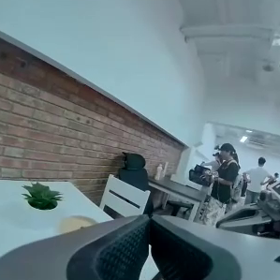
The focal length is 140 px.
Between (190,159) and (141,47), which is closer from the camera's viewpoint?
(141,47)

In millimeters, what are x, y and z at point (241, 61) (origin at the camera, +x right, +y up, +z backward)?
(1943, 1544, -2156)

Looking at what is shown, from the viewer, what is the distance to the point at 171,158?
259.6 centimetres

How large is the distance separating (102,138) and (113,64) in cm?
60.3

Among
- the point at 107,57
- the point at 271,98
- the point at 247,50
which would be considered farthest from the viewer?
the point at 271,98

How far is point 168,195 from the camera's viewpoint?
2.660 meters

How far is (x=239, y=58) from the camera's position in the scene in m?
2.047

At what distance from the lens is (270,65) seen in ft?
5.480

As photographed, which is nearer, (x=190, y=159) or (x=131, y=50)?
(x=131, y=50)

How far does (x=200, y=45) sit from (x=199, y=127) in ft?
5.673

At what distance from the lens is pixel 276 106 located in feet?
7.283

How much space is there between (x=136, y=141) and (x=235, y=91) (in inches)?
107.98

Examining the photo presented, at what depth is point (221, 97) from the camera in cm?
292.0

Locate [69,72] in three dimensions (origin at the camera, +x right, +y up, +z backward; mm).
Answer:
(-424, 407, -767)

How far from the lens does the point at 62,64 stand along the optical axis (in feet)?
2.228

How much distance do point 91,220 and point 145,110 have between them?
1.097 m

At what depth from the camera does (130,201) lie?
1005 mm
